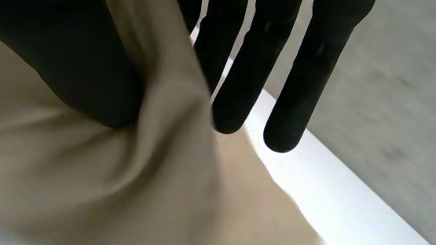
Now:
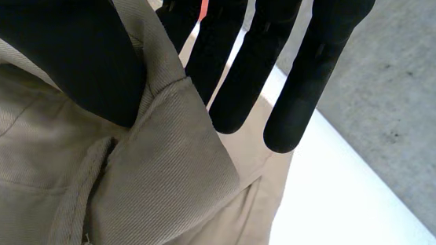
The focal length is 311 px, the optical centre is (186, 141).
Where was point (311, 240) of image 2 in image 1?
out of view
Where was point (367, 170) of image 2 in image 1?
[368, 193]
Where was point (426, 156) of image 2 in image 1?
[434, 174]
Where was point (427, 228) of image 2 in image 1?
out of view
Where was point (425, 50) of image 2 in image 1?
[419, 56]
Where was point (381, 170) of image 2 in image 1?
[384, 192]
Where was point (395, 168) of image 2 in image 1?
[400, 189]
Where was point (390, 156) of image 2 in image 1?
[393, 176]
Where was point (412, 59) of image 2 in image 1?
[405, 66]
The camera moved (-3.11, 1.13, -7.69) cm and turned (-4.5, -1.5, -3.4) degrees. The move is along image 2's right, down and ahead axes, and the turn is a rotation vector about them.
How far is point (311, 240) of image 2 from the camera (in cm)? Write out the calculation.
Same point in image 1: out of view, so can't triangulate
Depth by eye ≈ 38.5 cm
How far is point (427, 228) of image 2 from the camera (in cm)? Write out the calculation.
Same point in image 1: out of view, so can't triangulate
Depth by eye ≈ 58.3 cm
